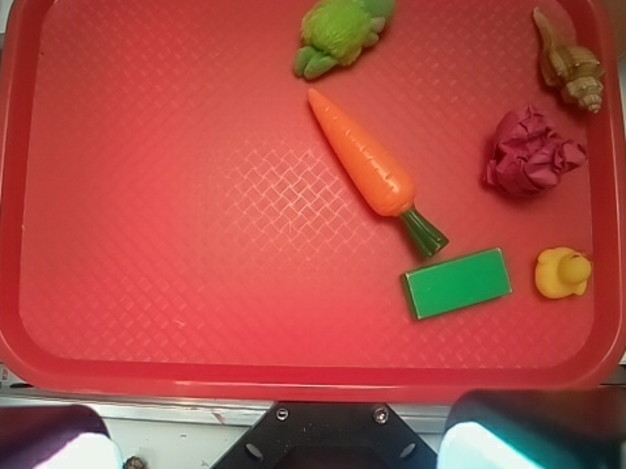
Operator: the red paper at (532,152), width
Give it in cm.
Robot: Around 4.6 cm.
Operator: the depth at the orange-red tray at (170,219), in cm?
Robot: Around 28.1 cm.
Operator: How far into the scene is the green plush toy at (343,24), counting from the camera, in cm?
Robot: Around 25.8 cm.
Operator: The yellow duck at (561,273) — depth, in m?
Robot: Around 0.254 m.
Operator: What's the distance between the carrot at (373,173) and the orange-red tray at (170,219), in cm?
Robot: Around 13.1 cm.
